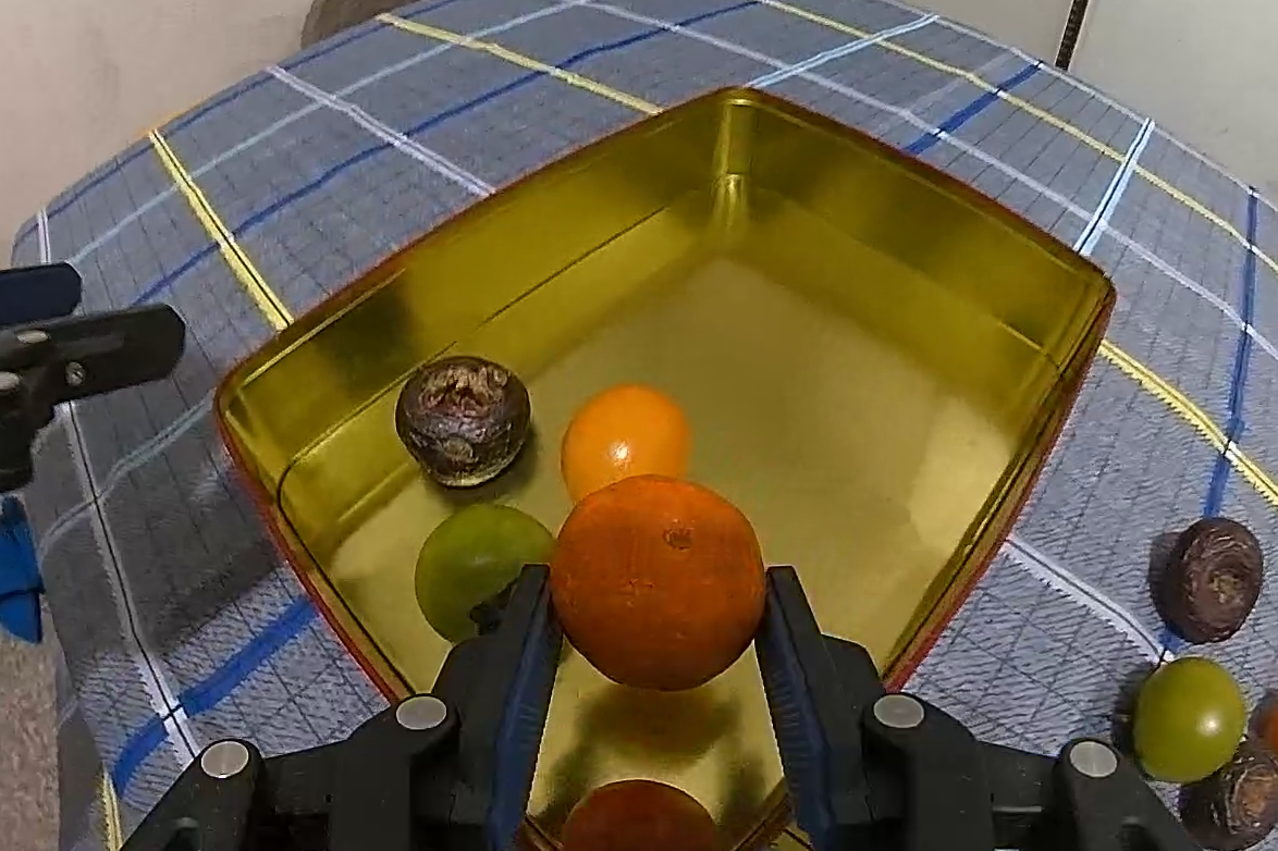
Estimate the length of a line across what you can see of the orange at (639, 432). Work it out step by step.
Real size ≈ 3.4 cm
Endpoints: (561, 452), (687, 421)
Apparent size = √((687 − 561)² + (452 − 421)²) = 130 px
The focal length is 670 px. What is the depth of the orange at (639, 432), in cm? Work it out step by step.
Distance from the camera = focal length × real size ÷ apparent size = 670 × 3.4 ÷ 130 = 17.5 cm
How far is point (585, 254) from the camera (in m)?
0.254
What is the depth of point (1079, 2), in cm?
58.3
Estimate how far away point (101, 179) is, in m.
0.342
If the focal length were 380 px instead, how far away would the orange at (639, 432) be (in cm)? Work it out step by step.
Distance from the camera = focal length × real size ÷ apparent size = 380 × 3.4 ÷ 130 = 9.9 cm
